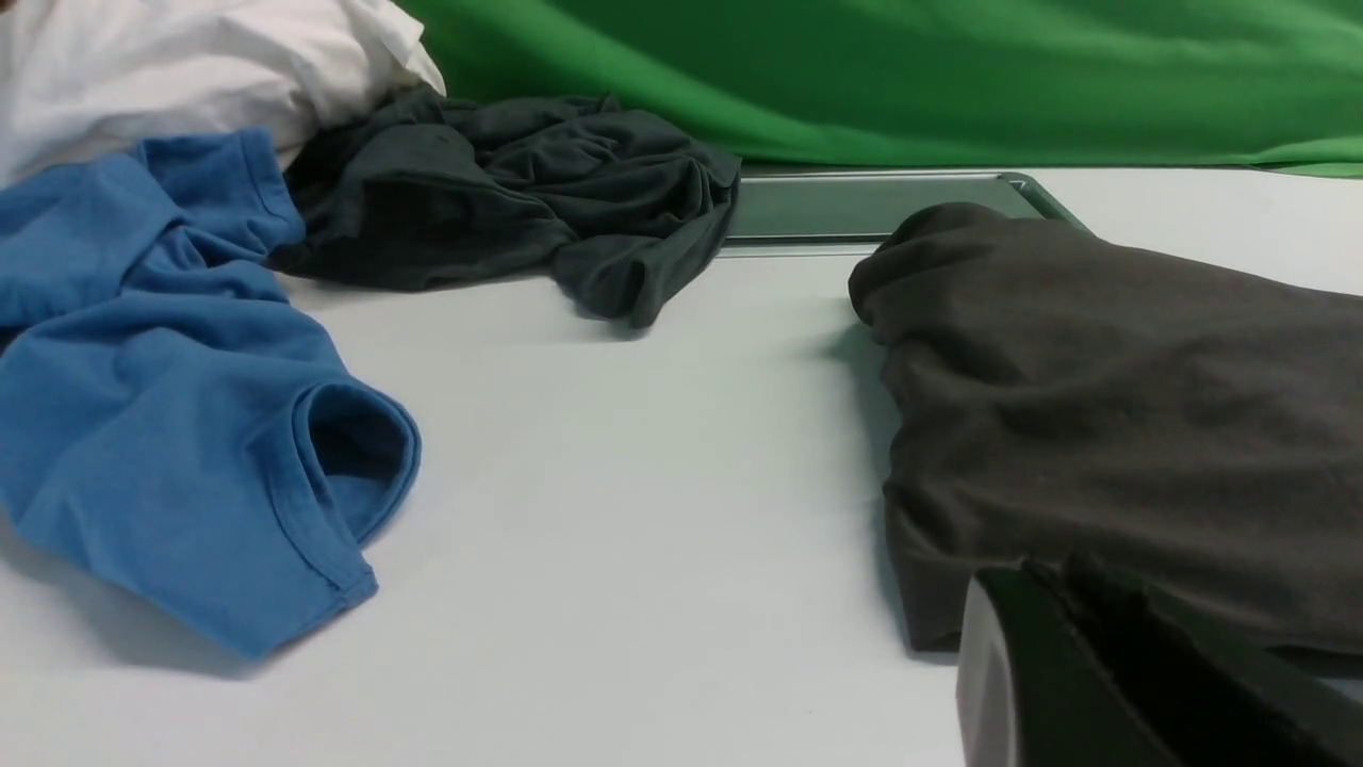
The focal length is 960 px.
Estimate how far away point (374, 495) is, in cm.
35.0
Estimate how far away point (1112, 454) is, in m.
0.343
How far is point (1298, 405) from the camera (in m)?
0.354
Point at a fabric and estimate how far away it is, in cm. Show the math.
Location: (452, 193)
Edges: (297, 163), (726, 228)
Apparent size = √((726 - 297)² + (228 - 163)²) = 434 px
Physical size ≈ 23.2 cm
Distance from the camera = focal length × physical size / apparent size = 960 × 23.2 / 434 = 51.3 cm
